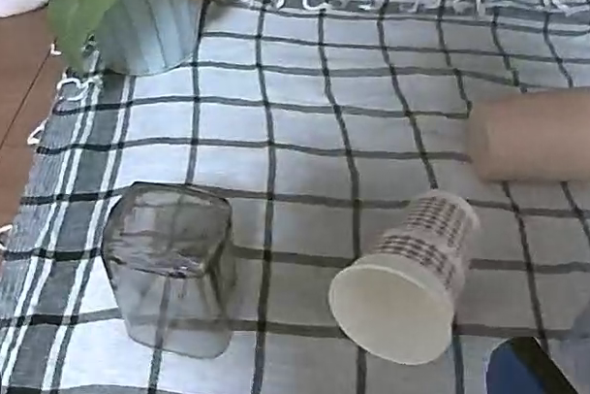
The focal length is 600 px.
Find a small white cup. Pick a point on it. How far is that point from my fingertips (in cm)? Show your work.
Where the fingertips would meet: at (242, 328), depth ≈ 13.1 cm
Small white cup: at (392, 300), depth ≈ 30.3 cm
Forward = object depth - fingertip depth = 30.3 - 13.1 = 17.2 cm
Right of the fingertips ≈ 7.9 cm
Down from the fingertips ≈ 3.2 cm
Distance = sqrt(forward^2 + right^2 + down^2) = sqrt(17.2^2 + 7.9^2 + 3.2^2) = 19.2 cm
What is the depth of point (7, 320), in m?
0.357
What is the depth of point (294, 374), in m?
0.327
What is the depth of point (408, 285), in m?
0.291
